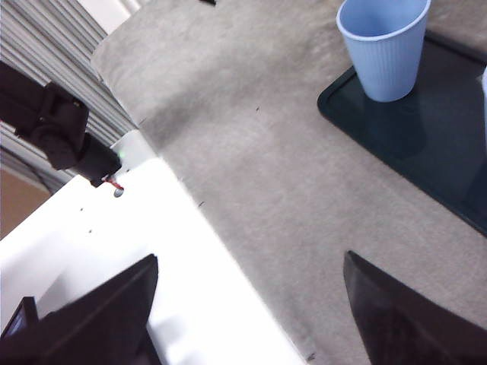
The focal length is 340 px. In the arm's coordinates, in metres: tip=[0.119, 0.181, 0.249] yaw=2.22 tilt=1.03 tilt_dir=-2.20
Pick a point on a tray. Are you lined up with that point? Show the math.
Tray: pixel (427, 144)
Where the gripper would land if lowered straight down: (362, 351)
Offset right in the image ~ 0.099 m
Offset up in the image ~ 0.188 m
Image right, in the arm's axes = (cos(yaw), sin(yaw)) = (cos(2.22), sin(2.22)) = (-0.605, 0.797)
Image up, in the arm's axes = (-sin(yaw), cos(yaw)) = (-0.797, -0.605)
Move = offset right * image right + offset up * image up = 0.099 * (-0.605, 0.797) + 0.188 * (-0.797, -0.605) = (-0.210, -0.035) m
Target = tip + move = (0.119, 0.181) + (-0.210, -0.035) = (-0.091, 0.146) m
Distance to move = sqrt((-0.210)**2 + (-0.035)**2) = 0.213 m
Lined up (within 0.02 m)? 0.213 >= 0.02, so no
